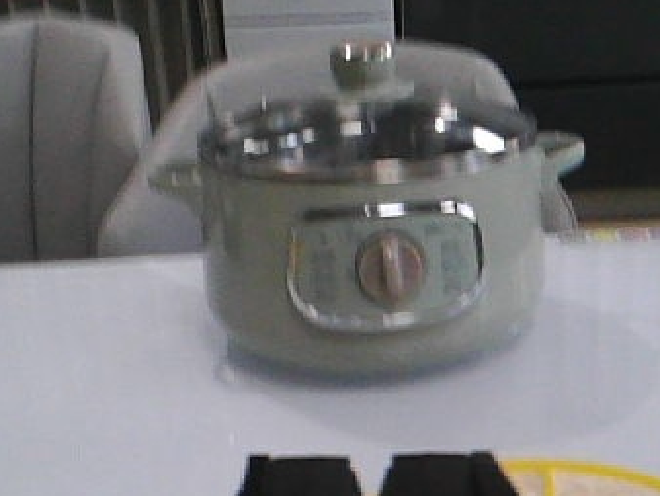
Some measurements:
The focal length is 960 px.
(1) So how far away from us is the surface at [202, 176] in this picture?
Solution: around 645 millimetres
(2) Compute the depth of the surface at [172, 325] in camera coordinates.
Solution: around 748 millimetres
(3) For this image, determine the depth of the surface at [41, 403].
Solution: around 633 millimetres
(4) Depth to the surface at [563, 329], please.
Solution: around 696 millimetres
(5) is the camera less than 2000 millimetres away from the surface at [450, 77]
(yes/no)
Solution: yes
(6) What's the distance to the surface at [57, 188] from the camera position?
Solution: around 1527 millimetres
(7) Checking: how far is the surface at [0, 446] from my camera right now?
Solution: around 582 millimetres
